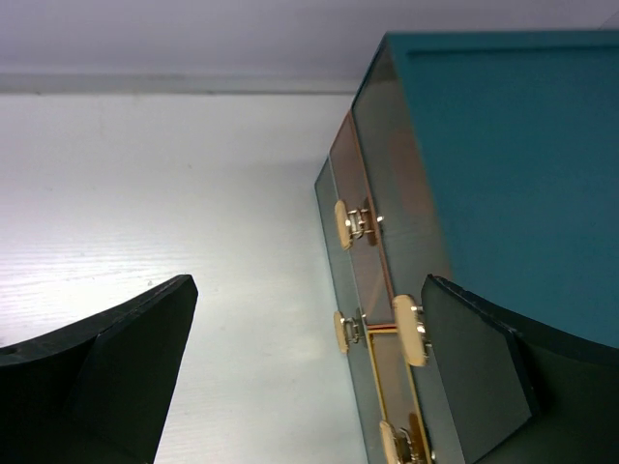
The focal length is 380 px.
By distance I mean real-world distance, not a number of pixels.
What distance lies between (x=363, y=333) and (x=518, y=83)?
0.213 m

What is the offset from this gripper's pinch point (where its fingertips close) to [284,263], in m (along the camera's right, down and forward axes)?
(-0.023, 0.014, 0.256)

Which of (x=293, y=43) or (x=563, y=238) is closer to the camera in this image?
(x=563, y=238)

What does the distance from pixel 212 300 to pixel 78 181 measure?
18.6 centimetres

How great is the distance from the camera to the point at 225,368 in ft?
1.208

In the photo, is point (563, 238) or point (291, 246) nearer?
point (563, 238)

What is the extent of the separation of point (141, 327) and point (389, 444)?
0.223 metres

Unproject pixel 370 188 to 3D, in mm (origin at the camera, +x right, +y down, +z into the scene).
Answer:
(45, -29, 267)

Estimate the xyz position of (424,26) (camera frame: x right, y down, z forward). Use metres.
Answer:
(0.132, -0.228, 0.422)

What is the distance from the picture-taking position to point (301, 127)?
451 mm

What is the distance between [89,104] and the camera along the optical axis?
16.35 inches

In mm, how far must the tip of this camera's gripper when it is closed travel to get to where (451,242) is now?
83

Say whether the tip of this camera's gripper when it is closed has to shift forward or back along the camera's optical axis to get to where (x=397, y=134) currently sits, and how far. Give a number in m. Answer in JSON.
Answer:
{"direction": "forward", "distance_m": 0.071}

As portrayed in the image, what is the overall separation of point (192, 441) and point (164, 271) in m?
0.161

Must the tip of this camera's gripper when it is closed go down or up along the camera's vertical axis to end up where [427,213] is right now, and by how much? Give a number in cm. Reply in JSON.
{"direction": "up", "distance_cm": 3.0}

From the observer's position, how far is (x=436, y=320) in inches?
5.20

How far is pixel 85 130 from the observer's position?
40.7cm

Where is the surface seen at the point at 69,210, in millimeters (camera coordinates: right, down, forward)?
(-240, -20, 382)

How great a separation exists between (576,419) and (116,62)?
491 mm

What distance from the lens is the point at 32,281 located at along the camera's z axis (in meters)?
0.358

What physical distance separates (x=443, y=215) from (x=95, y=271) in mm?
333

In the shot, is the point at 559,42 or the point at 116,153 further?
the point at 116,153

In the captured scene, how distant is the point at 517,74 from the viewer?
0.227m

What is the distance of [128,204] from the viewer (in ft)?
1.292

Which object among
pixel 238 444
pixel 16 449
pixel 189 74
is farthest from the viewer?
pixel 189 74

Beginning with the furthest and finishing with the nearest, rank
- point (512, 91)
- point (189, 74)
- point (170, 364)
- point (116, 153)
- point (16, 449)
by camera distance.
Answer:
point (189, 74), point (116, 153), point (512, 91), point (170, 364), point (16, 449)

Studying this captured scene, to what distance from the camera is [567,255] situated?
19.8 cm
